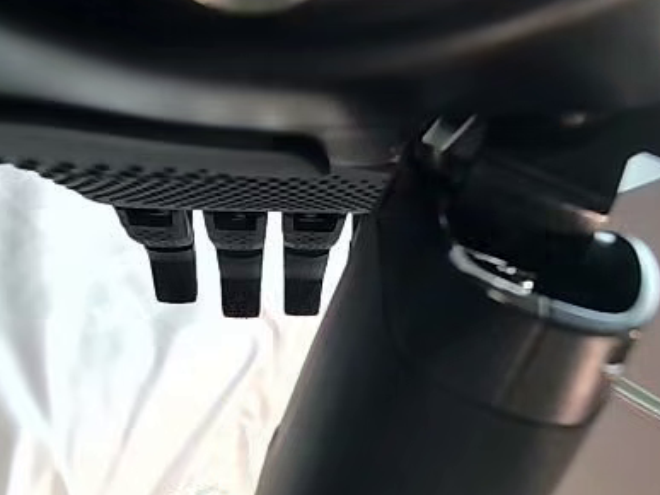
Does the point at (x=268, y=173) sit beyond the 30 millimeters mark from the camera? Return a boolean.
True

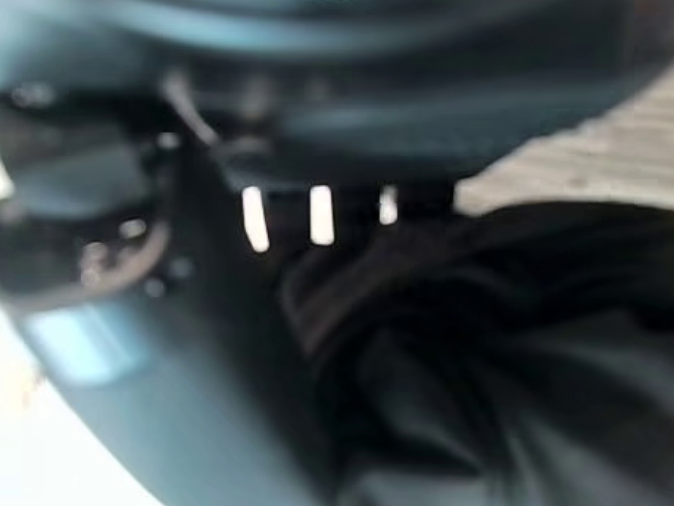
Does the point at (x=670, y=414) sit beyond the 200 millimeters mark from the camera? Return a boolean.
False

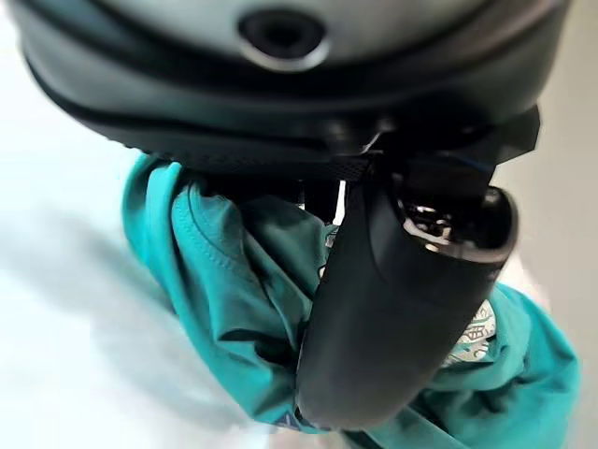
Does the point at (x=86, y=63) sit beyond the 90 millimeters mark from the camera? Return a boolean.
False

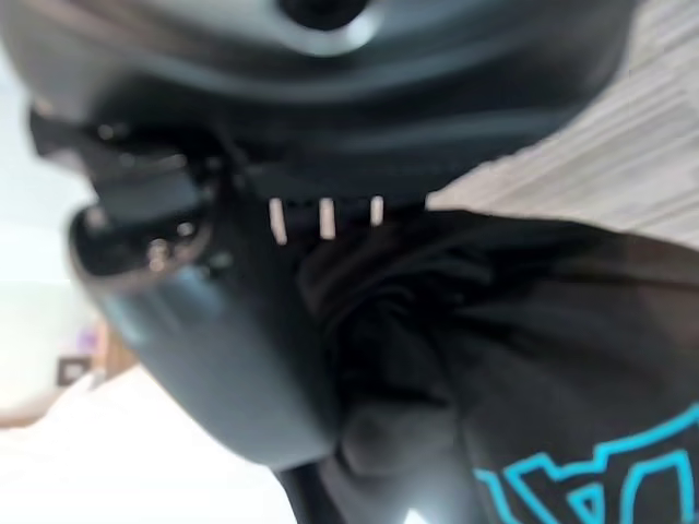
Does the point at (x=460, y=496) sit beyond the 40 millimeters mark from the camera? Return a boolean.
True

